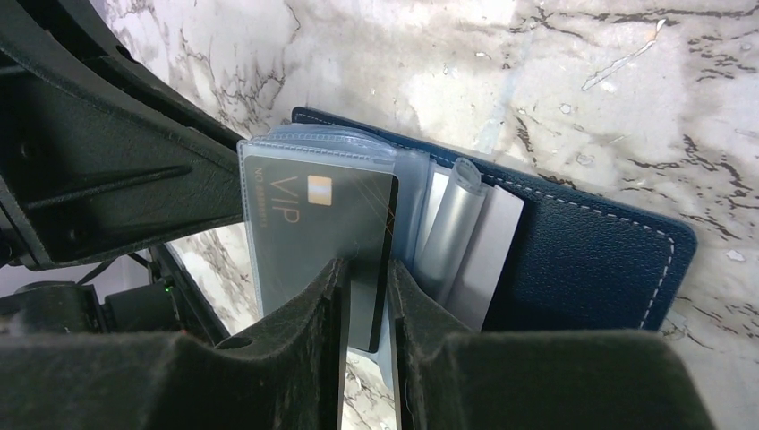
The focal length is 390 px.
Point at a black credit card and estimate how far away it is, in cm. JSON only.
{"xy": [319, 205], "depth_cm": 12.8}
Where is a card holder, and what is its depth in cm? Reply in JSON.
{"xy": [599, 257], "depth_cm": 9.9}
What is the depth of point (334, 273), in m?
0.123
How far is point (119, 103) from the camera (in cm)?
12.1
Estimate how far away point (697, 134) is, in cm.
8.2
